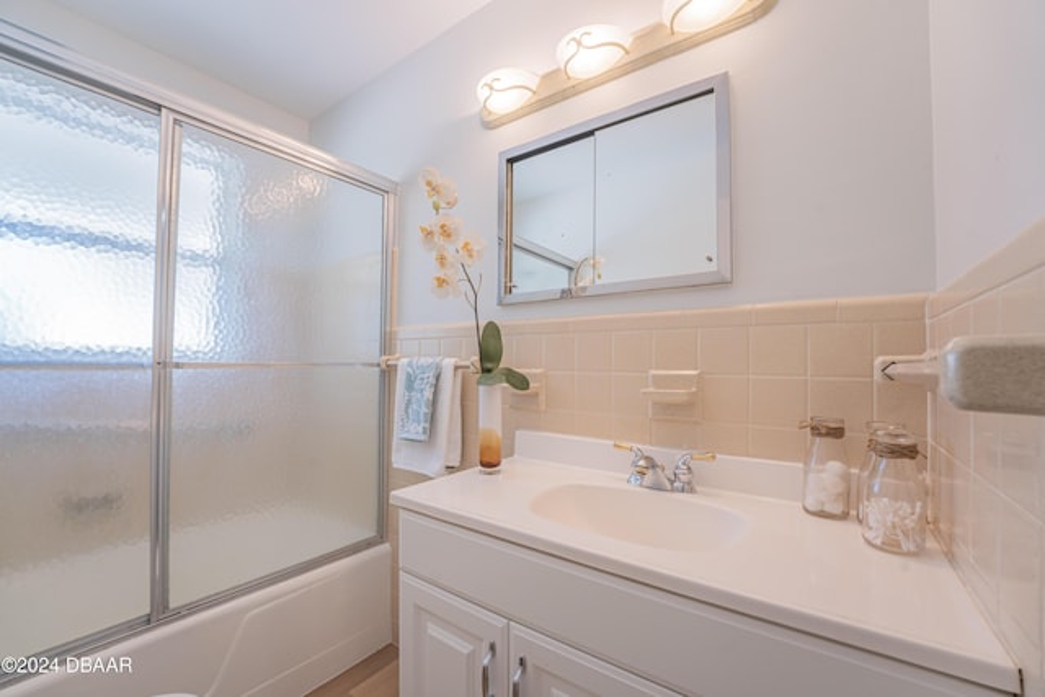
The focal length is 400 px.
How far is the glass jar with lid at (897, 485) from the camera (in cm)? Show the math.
Opposite edges: (896, 432), (891, 553)
True span ~ 19.1 cm
Span in pixels = sqrt((896 - 891)**2 + (553 - 432)**2) = 121 px
Distance from the camera = focal length * true span / span in pixels = 400 * 19.1 / 121 = 63.1 cm
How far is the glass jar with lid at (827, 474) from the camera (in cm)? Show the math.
Opposite edges: (827, 417), (826, 518)
True span ~ 19.0 cm
Span in pixels = sqrt((827 - 826)**2 + (518 - 417)**2) = 101 px
Distance from the camera = focal length * true span / span in pixels = 400 * 19.0 / 101 = 75.2 cm
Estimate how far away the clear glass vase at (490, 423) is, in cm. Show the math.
Opposite edges: (490, 385), (490, 472)
True span ~ 23.4 cm
Span in pixels = 472 - 385 = 87 px
Distance from the camera = focal length * true span / span in pixels = 400 * 23.4 / 87 = 107.6 cm
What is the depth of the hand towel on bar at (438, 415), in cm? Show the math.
Opposite edges: (427, 358), (427, 476)
True span ~ 39.5 cm
Span in pixels = 476 - 358 = 118 px
Distance from the camera = focal length * true span / span in pixels = 400 * 39.5 / 118 = 133.9 cm
